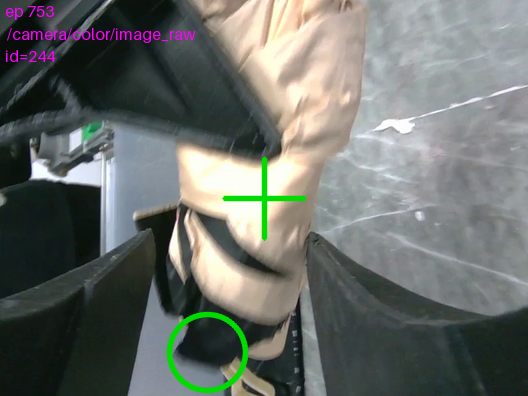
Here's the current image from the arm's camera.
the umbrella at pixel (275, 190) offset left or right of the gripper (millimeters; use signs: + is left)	-18
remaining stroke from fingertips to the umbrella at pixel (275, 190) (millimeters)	6
